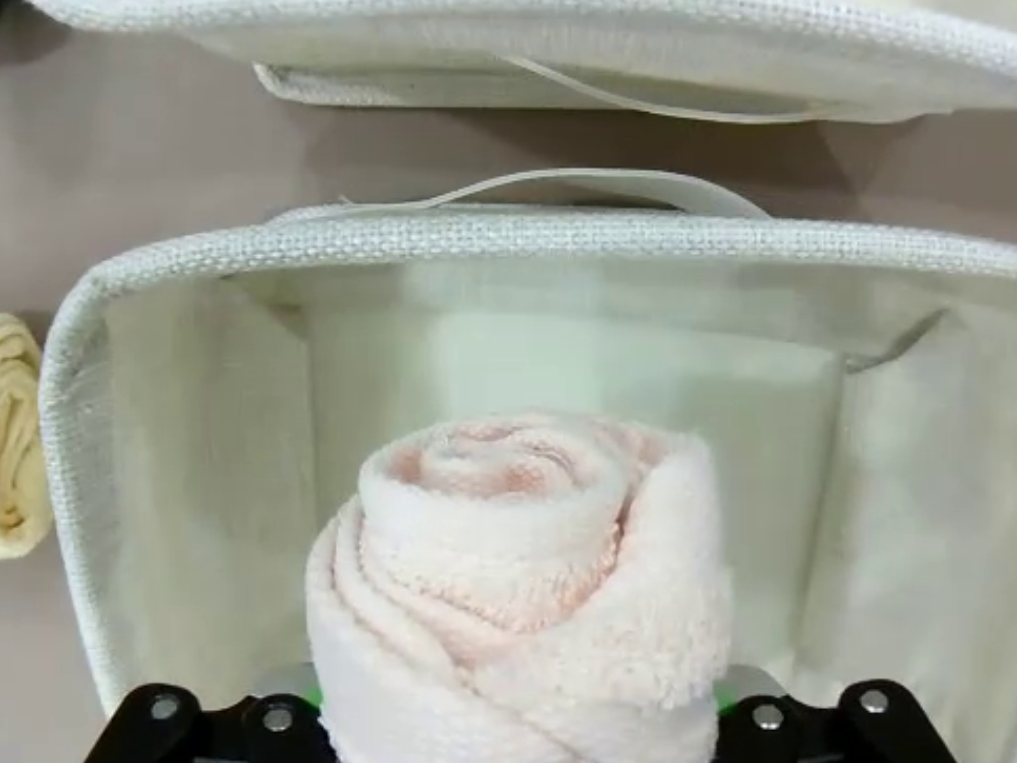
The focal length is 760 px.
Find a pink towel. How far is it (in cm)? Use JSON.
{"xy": [517, 587], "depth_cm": 9.4}
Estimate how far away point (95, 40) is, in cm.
20.7
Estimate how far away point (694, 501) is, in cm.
10.4
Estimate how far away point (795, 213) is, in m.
0.224
